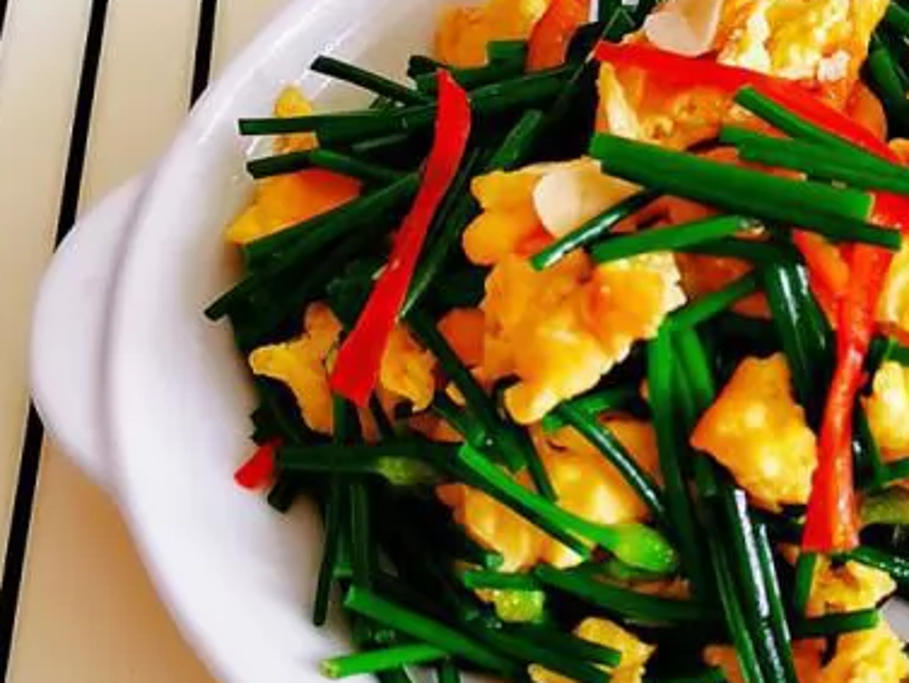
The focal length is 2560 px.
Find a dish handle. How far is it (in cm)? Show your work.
Position in the image: (80, 331)
Opposite edges: (71, 459), (107, 194)
Apparent size = √((107 − 71)² + (459 − 194)²) = 267 px
Real size ≈ 4.9 cm
Distance = focal length × real size ÷ apparent size = 2560 × 4.9 ÷ 267 = 47.0 cm
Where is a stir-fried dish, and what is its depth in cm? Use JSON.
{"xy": [714, 353], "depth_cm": 45.1}
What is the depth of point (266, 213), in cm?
47.8
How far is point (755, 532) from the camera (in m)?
0.444
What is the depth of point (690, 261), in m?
0.452
